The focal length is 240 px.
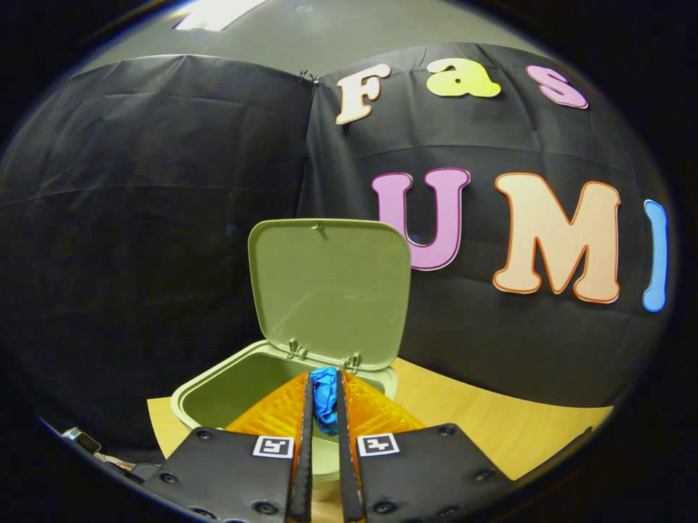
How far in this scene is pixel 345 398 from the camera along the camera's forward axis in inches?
3.72

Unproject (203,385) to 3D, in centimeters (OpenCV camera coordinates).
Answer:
(-16.4, 16.3, 18.8)

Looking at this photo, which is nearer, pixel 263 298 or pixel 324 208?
pixel 263 298

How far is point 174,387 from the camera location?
59.0 cm

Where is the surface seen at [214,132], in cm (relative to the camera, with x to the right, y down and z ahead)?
(-45.2, -52.6, 58.1)

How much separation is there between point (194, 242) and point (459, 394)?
3.259 ft

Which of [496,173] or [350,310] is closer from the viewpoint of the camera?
[350,310]

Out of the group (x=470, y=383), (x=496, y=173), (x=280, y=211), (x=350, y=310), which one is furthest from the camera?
(x=280, y=211)

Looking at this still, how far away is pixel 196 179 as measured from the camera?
0.59m

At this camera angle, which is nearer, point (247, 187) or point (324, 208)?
point (247, 187)

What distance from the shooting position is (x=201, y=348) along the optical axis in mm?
677

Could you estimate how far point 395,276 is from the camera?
8.46 inches

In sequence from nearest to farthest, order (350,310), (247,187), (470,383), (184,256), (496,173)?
1. (350,310)
2. (496,173)
3. (470,383)
4. (184,256)
5. (247,187)

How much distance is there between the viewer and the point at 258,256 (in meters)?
0.25

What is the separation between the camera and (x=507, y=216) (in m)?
0.44

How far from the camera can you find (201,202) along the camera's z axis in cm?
61.6

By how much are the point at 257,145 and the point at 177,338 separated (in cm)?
86.5

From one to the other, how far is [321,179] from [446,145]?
1.788ft

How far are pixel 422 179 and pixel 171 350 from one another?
3.511 feet

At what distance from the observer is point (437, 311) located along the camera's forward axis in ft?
2.00

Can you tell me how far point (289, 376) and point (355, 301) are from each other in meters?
0.19

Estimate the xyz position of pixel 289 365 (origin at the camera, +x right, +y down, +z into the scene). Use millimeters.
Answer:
(-83, 172, 294)

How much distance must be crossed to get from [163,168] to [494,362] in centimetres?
118.9
